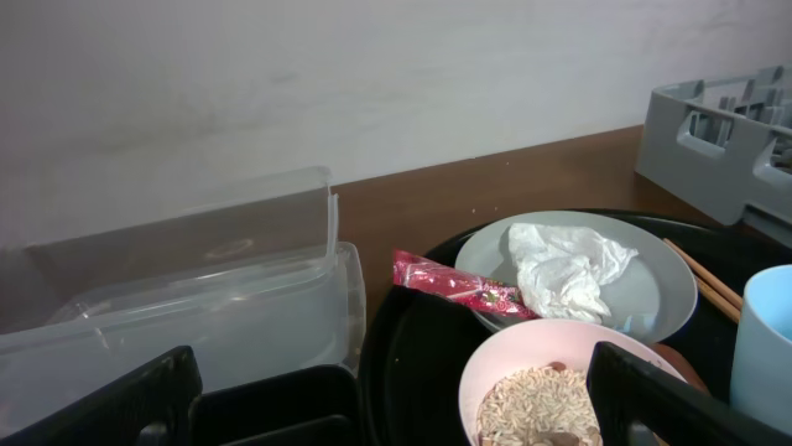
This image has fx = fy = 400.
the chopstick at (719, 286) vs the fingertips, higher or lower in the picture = higher
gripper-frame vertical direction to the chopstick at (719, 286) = down
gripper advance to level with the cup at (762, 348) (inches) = 3
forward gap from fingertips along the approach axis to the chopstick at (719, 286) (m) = 0.19
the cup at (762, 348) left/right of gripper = right
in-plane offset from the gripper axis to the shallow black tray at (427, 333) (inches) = 1 to the right and 6 down
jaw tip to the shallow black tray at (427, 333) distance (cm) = 24
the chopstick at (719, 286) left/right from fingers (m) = 0.26 to the right
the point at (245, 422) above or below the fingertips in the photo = below
